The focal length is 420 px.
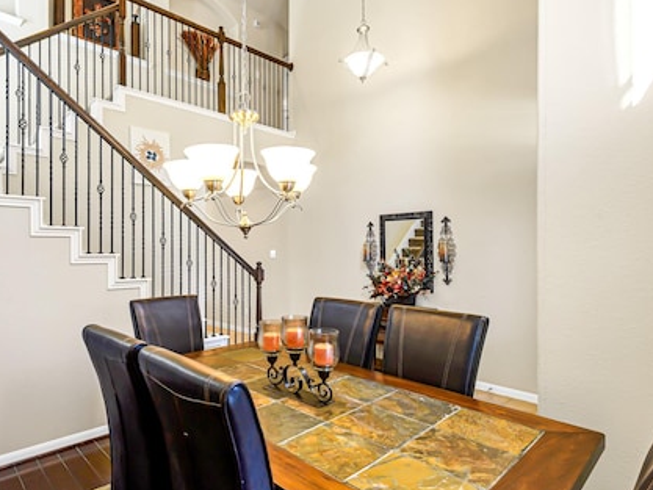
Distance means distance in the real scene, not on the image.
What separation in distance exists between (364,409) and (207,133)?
403 cm

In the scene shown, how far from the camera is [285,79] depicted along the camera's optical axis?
582cm

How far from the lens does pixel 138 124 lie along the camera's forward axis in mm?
4060

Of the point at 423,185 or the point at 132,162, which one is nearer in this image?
the point at 132,162

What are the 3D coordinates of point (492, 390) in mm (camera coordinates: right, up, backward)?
(1456, -1323, -4039)

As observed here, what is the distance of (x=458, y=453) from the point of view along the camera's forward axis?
1.27 m

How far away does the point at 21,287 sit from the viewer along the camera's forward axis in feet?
7.32

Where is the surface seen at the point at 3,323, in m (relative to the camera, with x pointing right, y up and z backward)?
(-1.87, -0.45, -2.15)

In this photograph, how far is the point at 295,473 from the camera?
1.08m

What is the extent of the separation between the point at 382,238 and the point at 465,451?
3503 millimetres

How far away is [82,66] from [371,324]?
434 centimetres

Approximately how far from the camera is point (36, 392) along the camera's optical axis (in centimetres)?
229

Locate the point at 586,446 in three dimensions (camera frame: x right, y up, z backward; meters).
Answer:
(0.75, -0.60, -1.35)

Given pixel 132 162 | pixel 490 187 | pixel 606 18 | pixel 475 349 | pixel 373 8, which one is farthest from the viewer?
pixel 373 8

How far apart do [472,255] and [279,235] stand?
2566 mm

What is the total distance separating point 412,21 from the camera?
4.59 metres

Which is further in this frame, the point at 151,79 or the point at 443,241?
the point at 151,79

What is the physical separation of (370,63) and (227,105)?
2176mm

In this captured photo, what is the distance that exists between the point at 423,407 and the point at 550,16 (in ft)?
7.00

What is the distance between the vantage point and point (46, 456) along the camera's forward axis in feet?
7.59

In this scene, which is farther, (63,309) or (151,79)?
(151,79)

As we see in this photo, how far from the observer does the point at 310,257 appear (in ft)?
17.9

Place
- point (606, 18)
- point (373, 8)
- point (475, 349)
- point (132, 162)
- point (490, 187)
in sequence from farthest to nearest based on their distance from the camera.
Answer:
point (373, 8), point (490, 187), point (132, 162), point (606, 18), point (475, 349)
